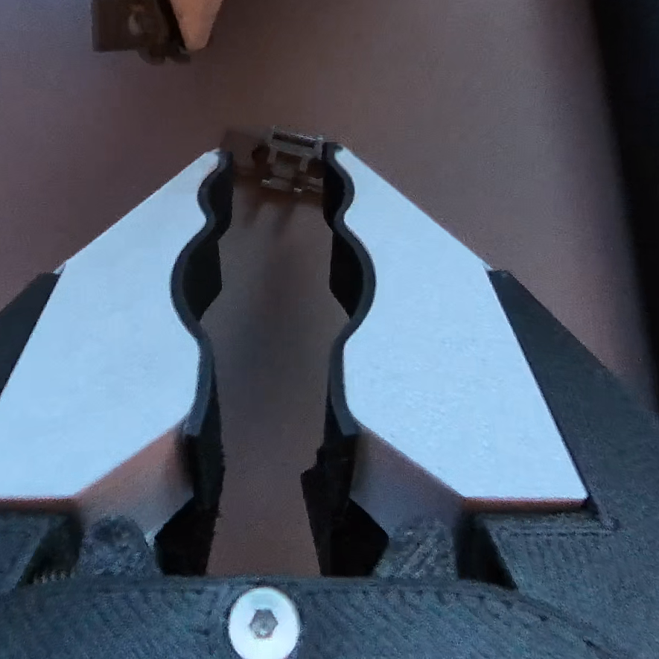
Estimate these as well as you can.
From the lens, the spot at (291, 256) is about 0.16 metres away.
From the viewpoint of this photo, the spot at (29, 329) is 0.08 metres away.
The spot at (433, 405) sits 0.08 metres from the camera.
The distance of the spot at (291, 256) from the spot at (433, 405) is about 0.09 metres.
As for the spot at (36, 126) and the spot at (24, 412), the farther away is the spot at (36, 126).
The spot at (356, 476) appears at a camera distance of 0.08 metres.
